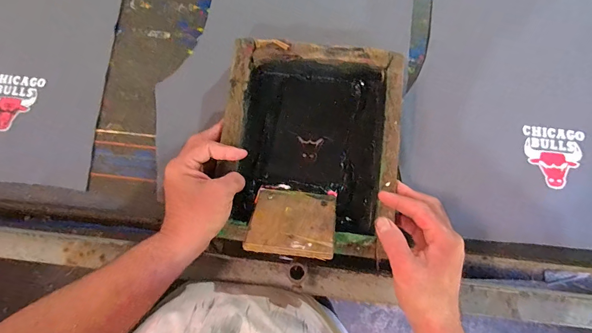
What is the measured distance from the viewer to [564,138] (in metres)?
0.474

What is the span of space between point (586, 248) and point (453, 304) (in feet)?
0.812

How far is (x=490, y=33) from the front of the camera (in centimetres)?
51.3

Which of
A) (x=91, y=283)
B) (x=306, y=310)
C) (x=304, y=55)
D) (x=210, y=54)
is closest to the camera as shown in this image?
(x=91, y=283)

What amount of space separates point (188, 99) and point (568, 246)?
1.804 ft

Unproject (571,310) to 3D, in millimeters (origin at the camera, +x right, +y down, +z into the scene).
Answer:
(347, 182, 430)

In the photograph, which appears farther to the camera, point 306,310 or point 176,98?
point 176,98

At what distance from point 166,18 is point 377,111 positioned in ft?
1.138

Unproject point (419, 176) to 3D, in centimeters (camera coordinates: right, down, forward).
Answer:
(17.1, 1.4, 47.2)

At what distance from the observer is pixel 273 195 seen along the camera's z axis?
44.2 cm

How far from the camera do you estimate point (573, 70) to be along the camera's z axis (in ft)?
1.613

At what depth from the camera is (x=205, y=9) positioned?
0.522m

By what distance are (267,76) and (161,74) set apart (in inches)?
6.35

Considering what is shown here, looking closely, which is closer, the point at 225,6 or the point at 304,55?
the point at 304,55

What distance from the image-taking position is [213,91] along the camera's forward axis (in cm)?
49.5

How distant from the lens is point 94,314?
338 millimetres

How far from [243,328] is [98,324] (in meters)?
0.144

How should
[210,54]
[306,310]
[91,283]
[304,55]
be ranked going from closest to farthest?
[91,283] < [306,310] < [304,55] < [210,54]

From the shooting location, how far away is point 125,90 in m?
0.496

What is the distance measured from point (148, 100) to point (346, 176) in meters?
0.305

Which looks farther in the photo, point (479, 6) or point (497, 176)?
point (479, 6)

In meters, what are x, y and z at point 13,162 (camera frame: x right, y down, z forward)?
(-0.403, -0.006, 0.487)

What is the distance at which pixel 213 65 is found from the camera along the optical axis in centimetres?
50.3
